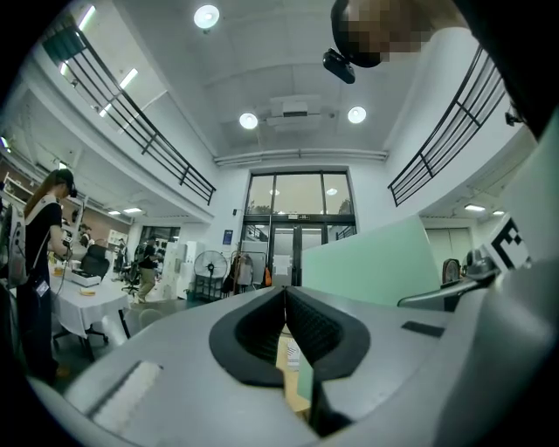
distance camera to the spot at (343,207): 3.80 meters
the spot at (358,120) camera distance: 2.72 meters
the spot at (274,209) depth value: 4.09 meters
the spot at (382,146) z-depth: 3.49 meters
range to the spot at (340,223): 3.60 meters
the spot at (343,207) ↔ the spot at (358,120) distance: 2.52 meters
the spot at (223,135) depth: 4.11 meters
